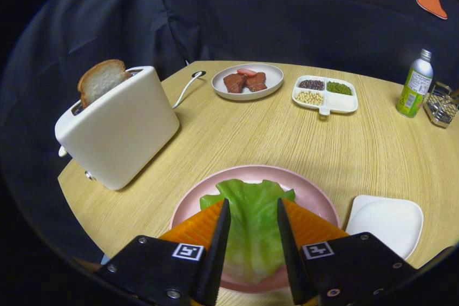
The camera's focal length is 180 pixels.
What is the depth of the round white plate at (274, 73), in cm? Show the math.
Physical span ≈ 20.9 cm
Opposite edges: (212, 85), (283, 78)
Span in pixels = √((283 − 212)² + (85 − 78)²) = 71 px
Distance = focal length × physical span ÷ span in pixels = 180 × 20.9 ÷ 71 = 53.0 cm
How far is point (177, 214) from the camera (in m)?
0.185
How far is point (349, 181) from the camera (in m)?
0.233
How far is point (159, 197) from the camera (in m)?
0.241
